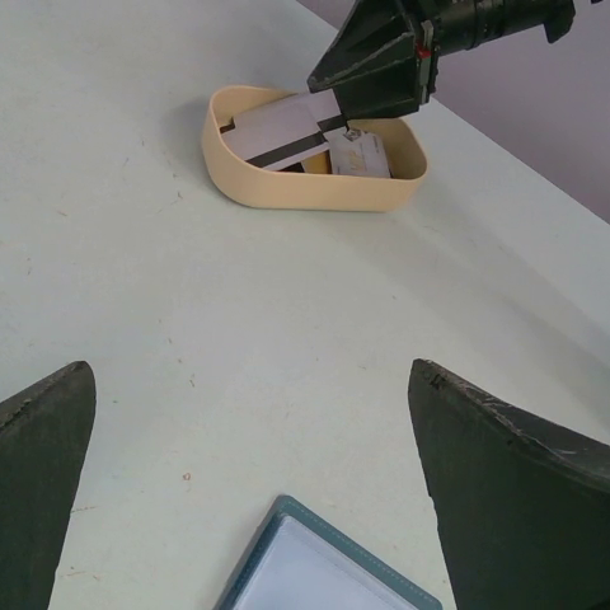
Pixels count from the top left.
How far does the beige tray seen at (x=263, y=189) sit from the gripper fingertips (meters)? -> 0.283 m
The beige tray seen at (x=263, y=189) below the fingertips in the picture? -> no
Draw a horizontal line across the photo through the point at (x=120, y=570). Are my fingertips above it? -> yes
